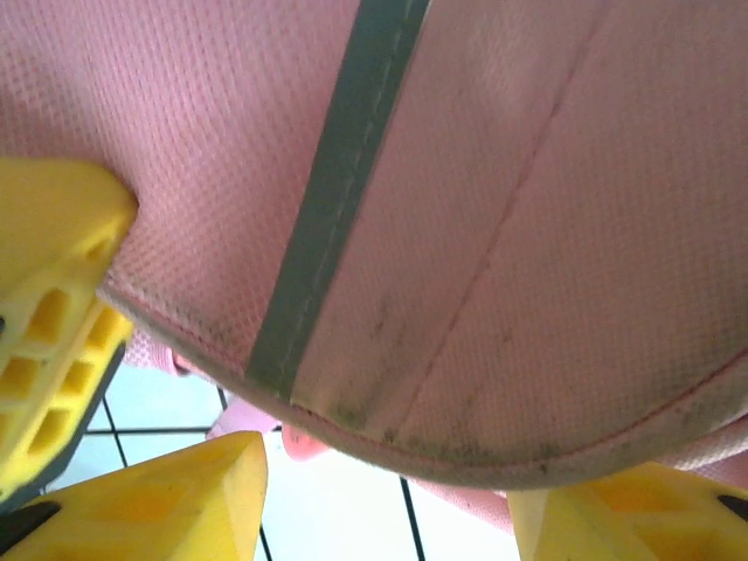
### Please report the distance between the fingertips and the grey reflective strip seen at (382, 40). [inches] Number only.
3.0

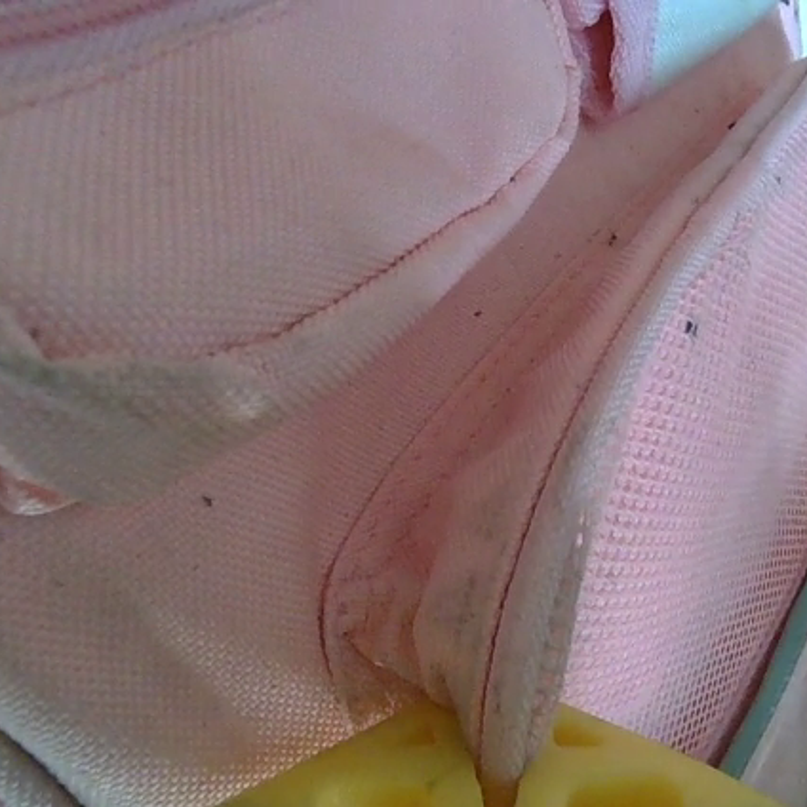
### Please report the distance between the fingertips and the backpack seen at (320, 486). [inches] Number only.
1.6

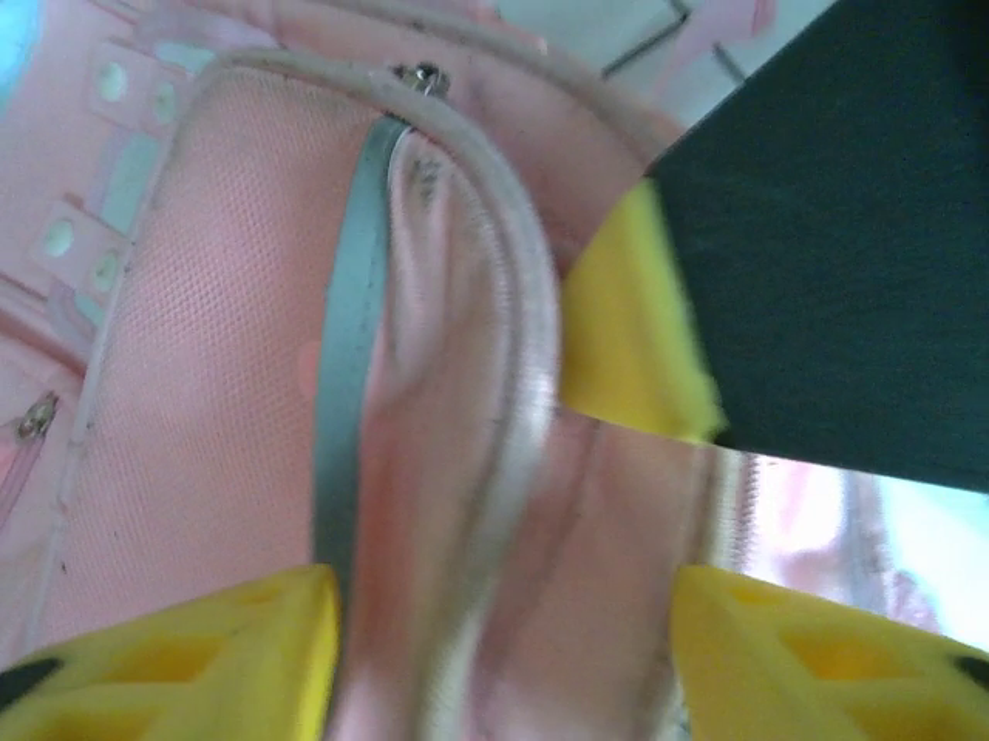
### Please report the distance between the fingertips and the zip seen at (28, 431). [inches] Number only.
8.0

